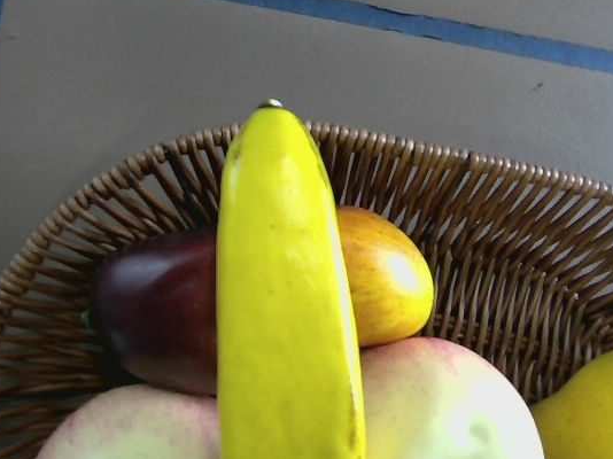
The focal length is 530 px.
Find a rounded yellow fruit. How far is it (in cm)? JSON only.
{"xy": [390, 278], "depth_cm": 17.8}
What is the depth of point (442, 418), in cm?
15.8
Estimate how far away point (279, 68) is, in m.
0.234
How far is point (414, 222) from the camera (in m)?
0.219
